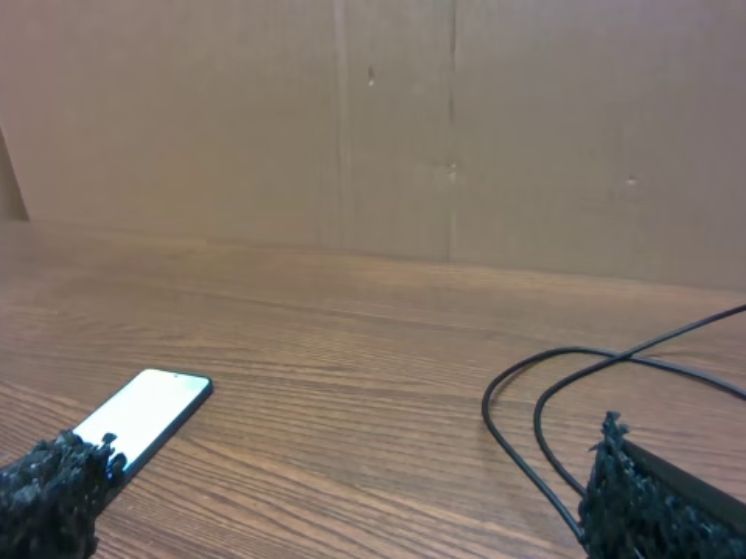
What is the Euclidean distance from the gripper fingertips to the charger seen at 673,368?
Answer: 42.2 centimeters
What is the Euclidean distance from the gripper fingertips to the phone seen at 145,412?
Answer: 35.5 centimeters
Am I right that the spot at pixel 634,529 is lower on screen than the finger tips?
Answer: yes
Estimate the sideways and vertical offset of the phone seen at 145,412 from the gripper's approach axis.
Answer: left 16.6 centimeters, down 19.3 centimeters
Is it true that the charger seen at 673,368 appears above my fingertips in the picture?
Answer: yes
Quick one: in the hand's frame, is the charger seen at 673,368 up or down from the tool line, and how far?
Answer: down 17.2 centimeters
